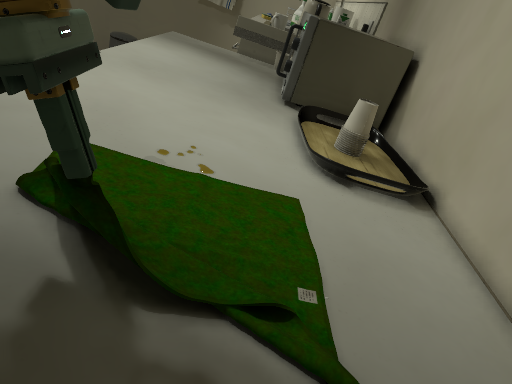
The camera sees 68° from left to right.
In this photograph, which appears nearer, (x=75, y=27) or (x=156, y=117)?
(x=75, y=27)

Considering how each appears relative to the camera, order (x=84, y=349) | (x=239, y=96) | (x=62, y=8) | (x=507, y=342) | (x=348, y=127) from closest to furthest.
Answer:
(x=62, y=8), (x=84, y=349), (x=507, y=342), (x=348, y=127), (x=239, y=96)

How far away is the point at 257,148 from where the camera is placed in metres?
0.799

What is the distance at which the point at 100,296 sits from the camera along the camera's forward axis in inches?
13.77

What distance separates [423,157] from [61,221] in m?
0.805

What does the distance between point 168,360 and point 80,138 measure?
0.203m

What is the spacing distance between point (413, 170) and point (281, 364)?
739 mm

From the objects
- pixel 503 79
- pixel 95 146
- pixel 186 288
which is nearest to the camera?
pixel 186 288

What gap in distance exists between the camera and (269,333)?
1.169ft

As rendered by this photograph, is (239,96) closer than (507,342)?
No

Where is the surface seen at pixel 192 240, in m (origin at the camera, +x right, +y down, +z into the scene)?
(-0.077, 0.059, 0.458)

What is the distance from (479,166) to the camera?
2.288 ft

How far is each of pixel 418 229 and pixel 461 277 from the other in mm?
125

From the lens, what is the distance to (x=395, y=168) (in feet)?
3.159

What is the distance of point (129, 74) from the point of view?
0.978 m

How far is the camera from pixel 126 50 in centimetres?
118.8

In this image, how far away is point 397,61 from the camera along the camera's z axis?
1.129 metres

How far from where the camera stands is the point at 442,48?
1.000 metres

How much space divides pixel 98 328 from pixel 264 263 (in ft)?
0.662

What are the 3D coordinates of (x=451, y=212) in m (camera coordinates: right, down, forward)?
(0.381, 0.040, 0.739)

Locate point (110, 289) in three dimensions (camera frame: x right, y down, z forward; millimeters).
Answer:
(-138, 93, 360)

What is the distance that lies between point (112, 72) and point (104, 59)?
0.365ft

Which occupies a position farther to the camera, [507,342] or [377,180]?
[377,180]
